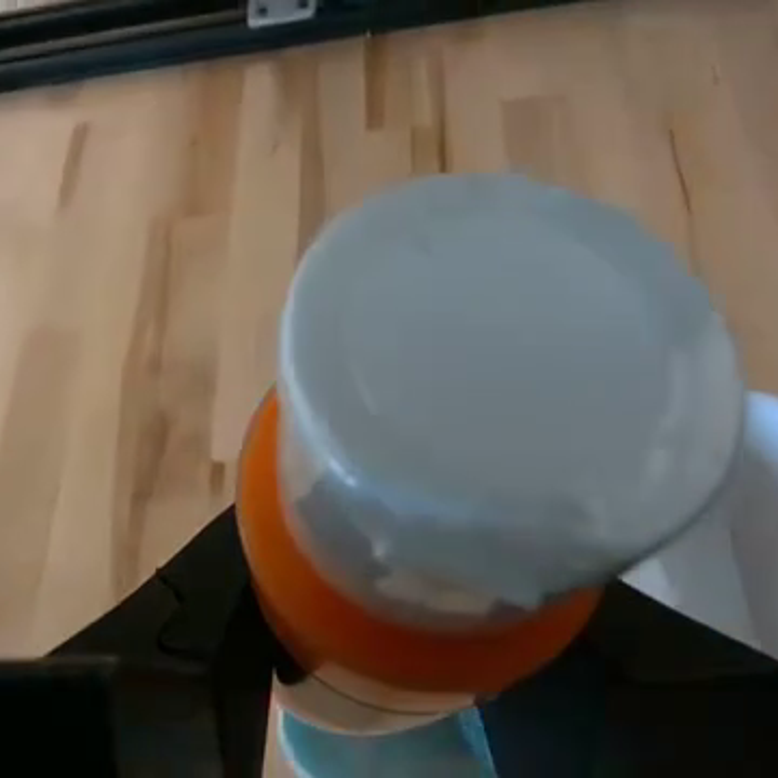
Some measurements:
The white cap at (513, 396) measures 3 centimetres across.
